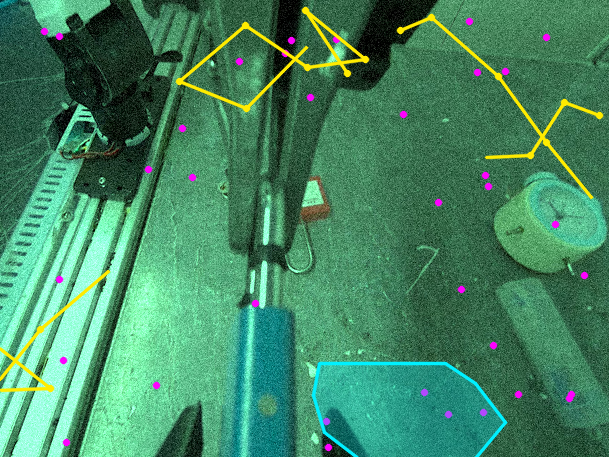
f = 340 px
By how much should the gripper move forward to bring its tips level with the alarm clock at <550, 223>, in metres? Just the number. 0.246
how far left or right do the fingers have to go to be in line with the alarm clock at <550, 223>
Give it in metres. right: 0.297
